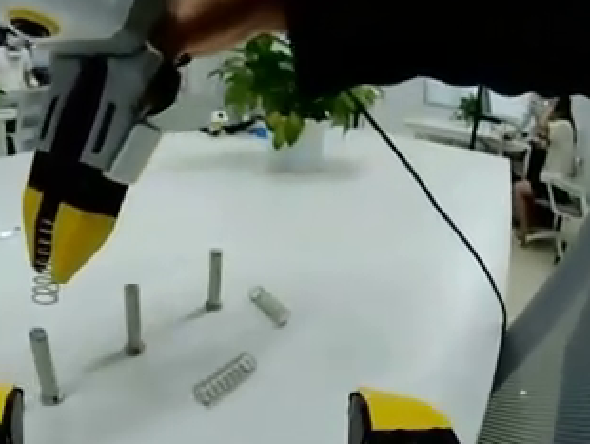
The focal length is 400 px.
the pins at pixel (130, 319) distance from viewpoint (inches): 10.8
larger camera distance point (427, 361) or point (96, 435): point (427, 361)
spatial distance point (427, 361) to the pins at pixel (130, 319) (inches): 9.7
